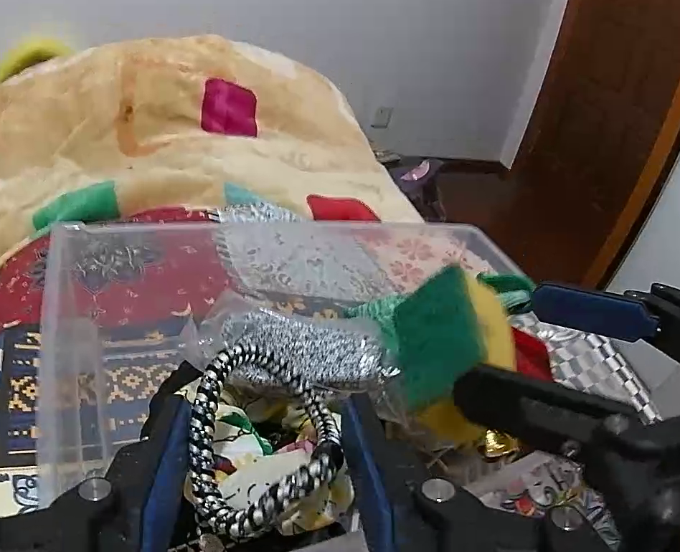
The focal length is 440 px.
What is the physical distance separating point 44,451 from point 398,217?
0.55 m

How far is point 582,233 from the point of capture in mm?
1863

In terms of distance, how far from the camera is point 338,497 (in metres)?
0.13

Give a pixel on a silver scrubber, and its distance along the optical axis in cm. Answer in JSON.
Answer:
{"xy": [300, 349], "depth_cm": 16.4}

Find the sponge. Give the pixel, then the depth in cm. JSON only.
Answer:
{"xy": [450, 335], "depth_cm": 15.1}

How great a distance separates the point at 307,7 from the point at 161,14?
1.620ft

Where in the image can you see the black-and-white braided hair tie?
(264, 442)

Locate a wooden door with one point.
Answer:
(630, 48)

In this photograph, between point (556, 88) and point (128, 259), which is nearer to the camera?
point (128, 259)

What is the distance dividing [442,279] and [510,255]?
164.6 cm

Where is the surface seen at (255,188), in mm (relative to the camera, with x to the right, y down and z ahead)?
(-95, -102, 494)

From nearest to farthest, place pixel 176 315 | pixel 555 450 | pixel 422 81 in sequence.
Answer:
pixel 555 450, pixel 176 315, pixel 422 81

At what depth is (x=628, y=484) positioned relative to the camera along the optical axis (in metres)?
0.07

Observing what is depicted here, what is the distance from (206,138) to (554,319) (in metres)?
0.48

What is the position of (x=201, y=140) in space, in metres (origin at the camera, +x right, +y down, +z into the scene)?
(-0.174, -0.178, 0.531)

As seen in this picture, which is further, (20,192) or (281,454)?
(20,192)

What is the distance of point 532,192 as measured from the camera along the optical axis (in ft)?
7.01

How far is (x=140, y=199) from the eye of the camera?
1.319 feet

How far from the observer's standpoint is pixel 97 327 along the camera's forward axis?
214mm

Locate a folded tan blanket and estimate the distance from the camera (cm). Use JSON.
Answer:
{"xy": [156, 134], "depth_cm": 52.4}

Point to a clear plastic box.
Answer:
[70, 335]

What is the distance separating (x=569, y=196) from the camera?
1.92 metres

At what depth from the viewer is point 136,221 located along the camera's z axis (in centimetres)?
37.4
